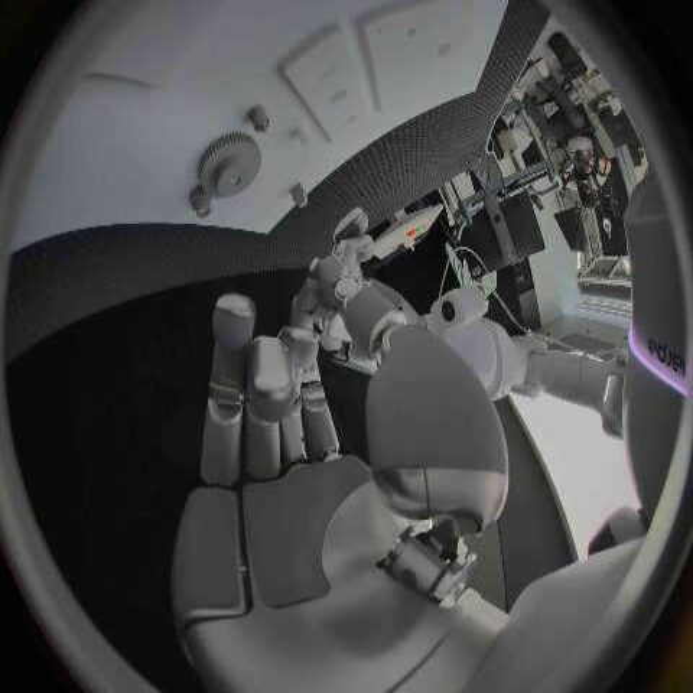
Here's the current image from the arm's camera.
Query: Estimate the distance that separates the toothed gear at (228, 163) and point (253, 247).
(a) 27 mm
(b) 218 mm
(c) 55 mm
(d) 109 mm
Result: (b)
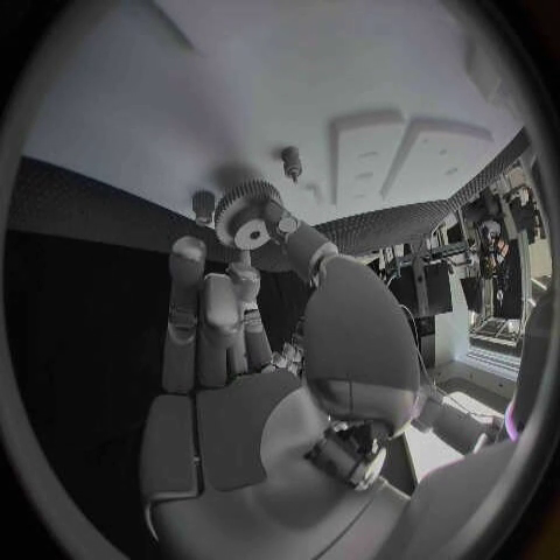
Query: Estimate the distance that separates point (204, 126) and point (221, 146).
(a) 18 mm
(b) 30 mm
(c) 80 mm
(d) 49 mm
Result: (a)
